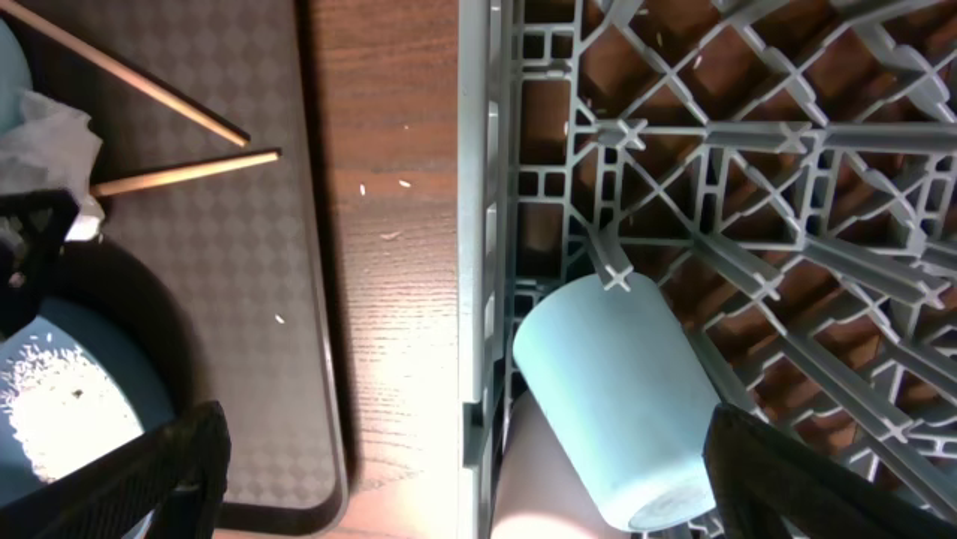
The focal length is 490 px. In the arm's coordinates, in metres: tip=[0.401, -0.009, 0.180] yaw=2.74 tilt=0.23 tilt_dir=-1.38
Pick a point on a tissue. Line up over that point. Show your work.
Tissue: at (51, 147)
Spot straight below the gripper: (516, 262)
Error right in the picture ≈ -0.271 m
Error up in the picture ≈ 0.058 m
Picture right, in the arm's axes = (cos(yaw), sin(yaw)) = (cos(2.74), sin(2.74)) = (-0.920, 0.391)
Picture up, in the arm's axes = (-sin(yaw), cos(yaw)) = (-0.391, -0.920)
Move = error right × picture right + error up × picture up = -0.271 × (-0.920, 0.391) + 0.058 × (-0.391, -0.920) = (0.227, -0.159) m
Goal = tip + move = (0.401, -0.009) + (0.227, -0.159) = (0.628, -0.168) m
Length of the move = √(0.227² + (-0.159)²) = 0.277 m
Lined up to begin with (within 0.02 m)? 0.277 ≥ 0.02, so no
